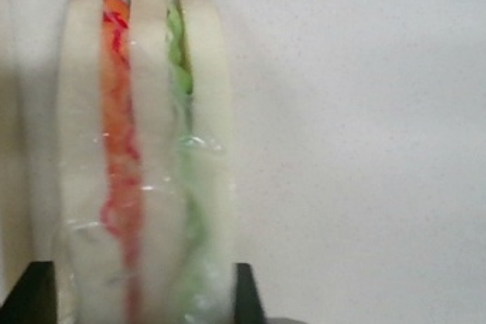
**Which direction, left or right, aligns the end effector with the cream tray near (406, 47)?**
Right, judging by the image.

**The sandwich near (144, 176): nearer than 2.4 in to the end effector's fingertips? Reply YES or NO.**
YES

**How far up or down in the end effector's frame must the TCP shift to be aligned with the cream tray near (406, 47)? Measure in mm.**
Go 69 mm up.

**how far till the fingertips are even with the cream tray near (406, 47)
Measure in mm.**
Close to 45 mm.

